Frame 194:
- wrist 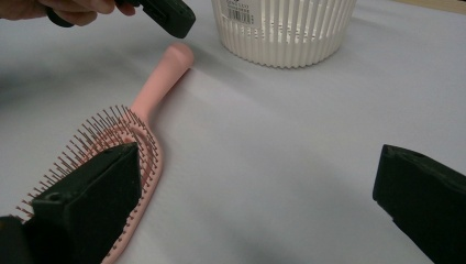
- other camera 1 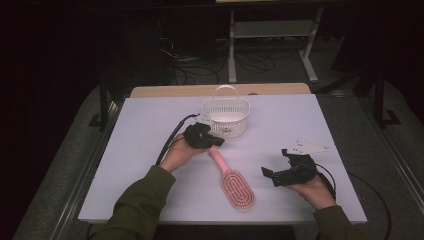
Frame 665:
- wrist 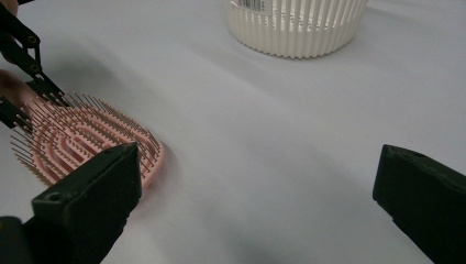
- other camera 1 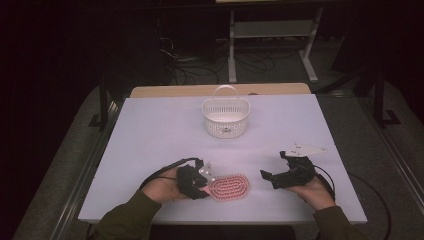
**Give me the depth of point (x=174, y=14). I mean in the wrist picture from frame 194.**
195 millimetres

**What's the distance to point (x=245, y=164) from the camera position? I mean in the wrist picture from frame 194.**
182 millimetres

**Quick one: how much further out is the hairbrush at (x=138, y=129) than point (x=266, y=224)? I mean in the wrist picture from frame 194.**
40 millimetres

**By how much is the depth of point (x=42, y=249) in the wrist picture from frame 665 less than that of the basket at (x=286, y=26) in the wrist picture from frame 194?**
156 millimetres

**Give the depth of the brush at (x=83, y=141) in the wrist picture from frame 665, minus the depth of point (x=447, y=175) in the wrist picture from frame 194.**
123 millimetres

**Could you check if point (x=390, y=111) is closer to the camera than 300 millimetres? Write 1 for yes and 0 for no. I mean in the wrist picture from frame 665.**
1

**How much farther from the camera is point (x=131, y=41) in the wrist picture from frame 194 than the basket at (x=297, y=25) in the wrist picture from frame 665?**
114 millimetres

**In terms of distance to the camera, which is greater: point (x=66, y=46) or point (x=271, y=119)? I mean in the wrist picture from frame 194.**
Point (x=66, y=46)

